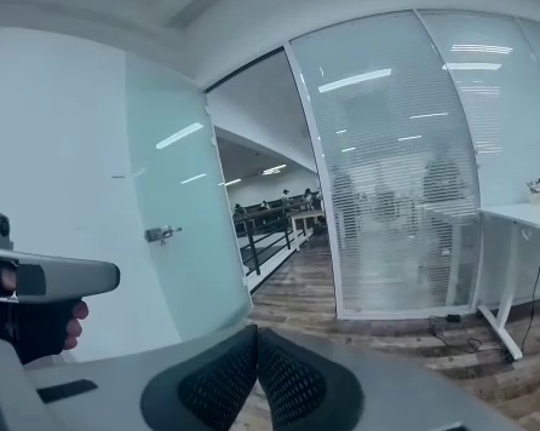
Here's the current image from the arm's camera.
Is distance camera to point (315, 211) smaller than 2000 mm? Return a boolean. False
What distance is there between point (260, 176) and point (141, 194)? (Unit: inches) 148.1
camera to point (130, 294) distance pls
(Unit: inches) 36.0
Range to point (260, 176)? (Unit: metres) 4.718
